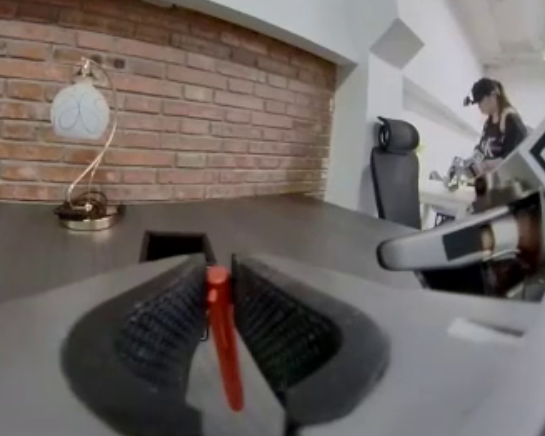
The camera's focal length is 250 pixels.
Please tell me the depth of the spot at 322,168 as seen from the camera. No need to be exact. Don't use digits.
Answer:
One hundred thirty-two centimetres
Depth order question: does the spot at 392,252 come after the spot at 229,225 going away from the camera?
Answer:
No
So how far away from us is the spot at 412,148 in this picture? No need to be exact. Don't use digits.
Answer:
One hundred twenty-six centimetres
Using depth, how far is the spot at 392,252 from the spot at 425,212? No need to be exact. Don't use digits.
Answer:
Two hundred seventy-six centimetres
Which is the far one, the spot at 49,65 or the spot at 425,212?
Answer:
The spot at 425,212
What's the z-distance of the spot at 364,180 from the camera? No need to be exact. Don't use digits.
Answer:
One hundred twenty-four centimetres
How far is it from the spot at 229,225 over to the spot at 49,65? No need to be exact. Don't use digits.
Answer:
Sixty-nine centimetres
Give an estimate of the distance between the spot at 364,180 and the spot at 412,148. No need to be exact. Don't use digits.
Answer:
Thirty-three centimetres
